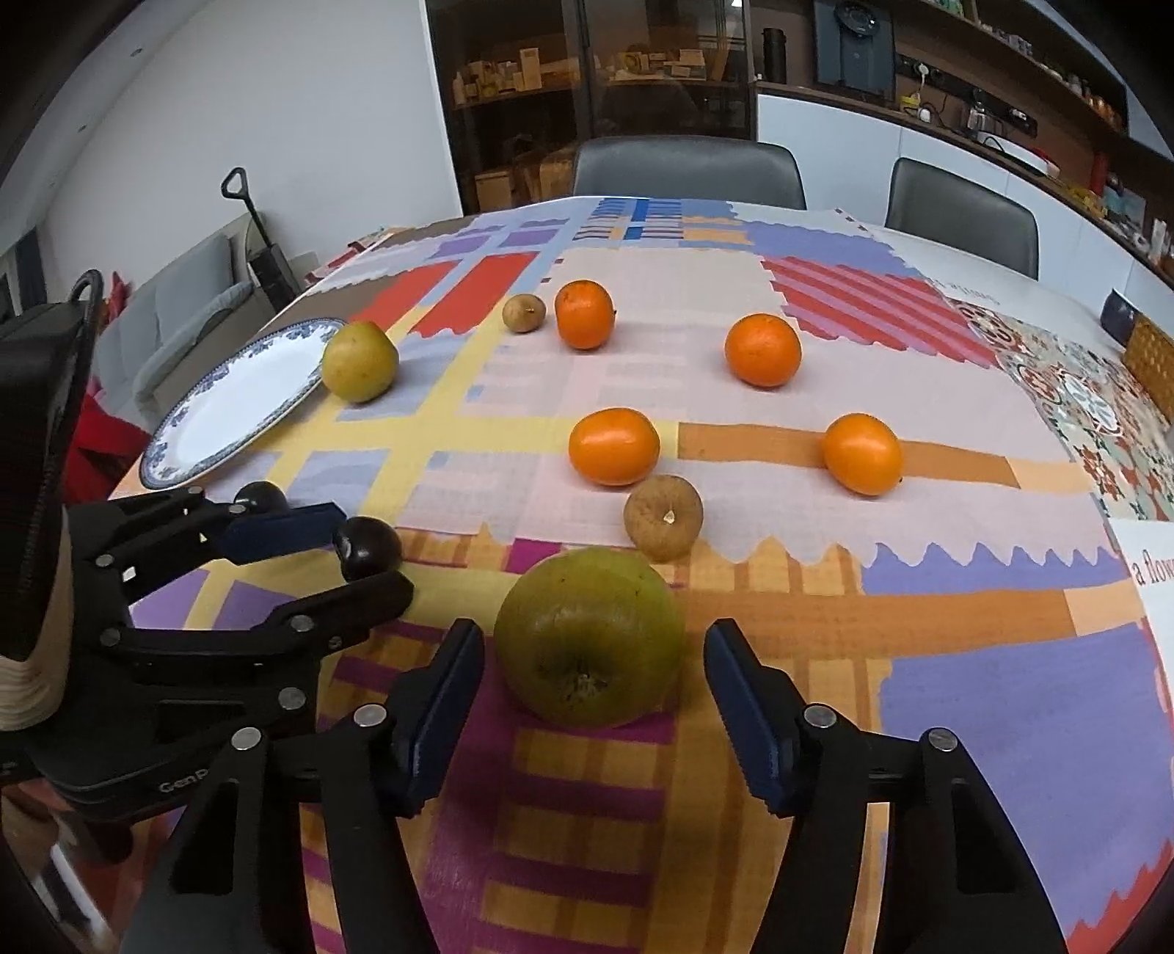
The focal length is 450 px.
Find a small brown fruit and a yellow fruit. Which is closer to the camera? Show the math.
Small brown fruit: at (662, 511), depth ≈ 14.3 cm
Yellow fruit: at (588, 630), depth ≈ 9.6 cm
Compare the depths: 9.6 < 14.3
Closer to the camera: yellow fruit
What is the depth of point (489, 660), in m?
0.14
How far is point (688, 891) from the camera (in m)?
0.09
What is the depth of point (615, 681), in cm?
9.8
